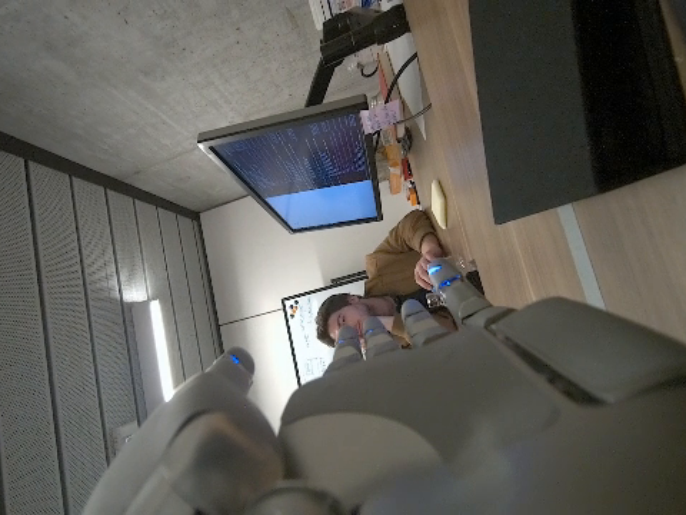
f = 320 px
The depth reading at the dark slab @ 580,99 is 14.6 centimetres.
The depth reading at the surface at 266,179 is 84.0 centimetres.
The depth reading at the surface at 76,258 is 139.6 centimetres.
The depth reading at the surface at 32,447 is 102.8 centimetres.
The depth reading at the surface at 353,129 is 68.9 centimetres.
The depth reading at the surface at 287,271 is 234.8 centimetres.
